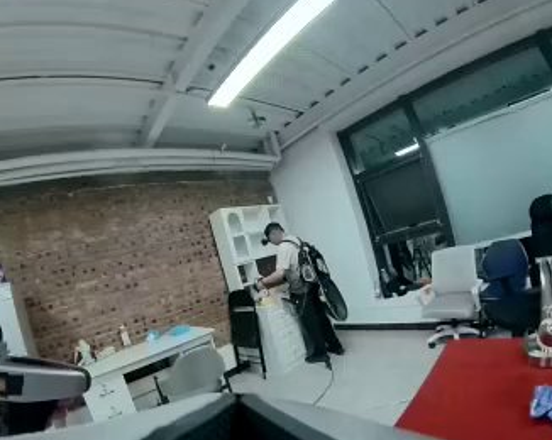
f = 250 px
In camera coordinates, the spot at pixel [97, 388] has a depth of 50.7 in.
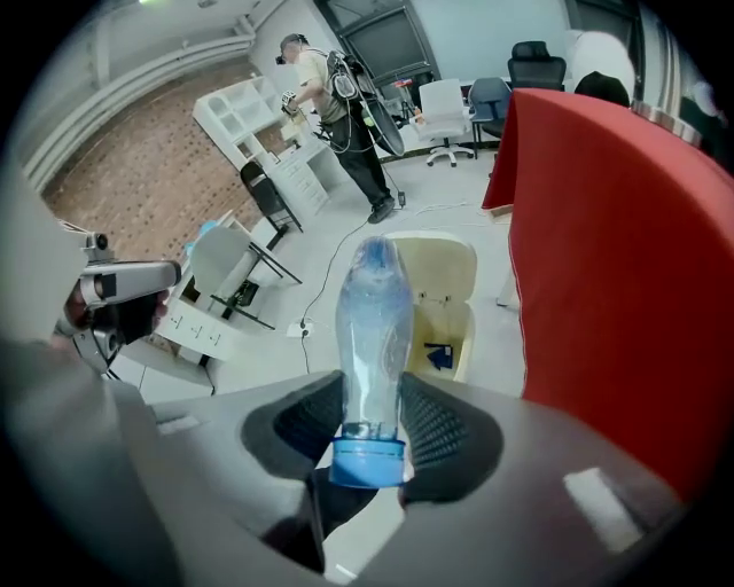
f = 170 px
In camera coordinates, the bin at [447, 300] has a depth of 16.0 in.
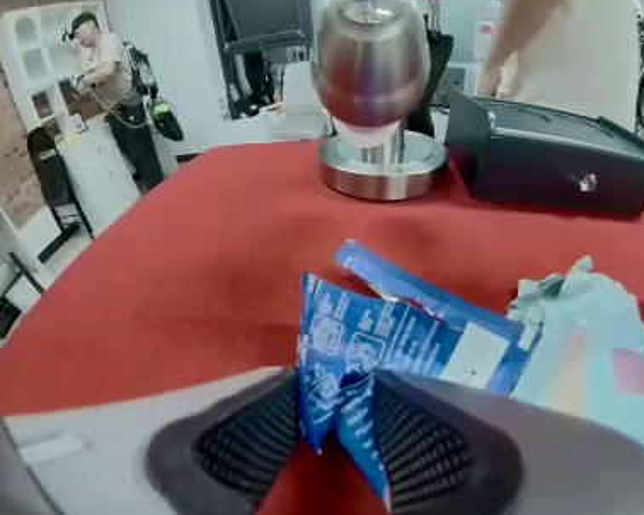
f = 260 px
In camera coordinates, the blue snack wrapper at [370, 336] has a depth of 4.6 in.
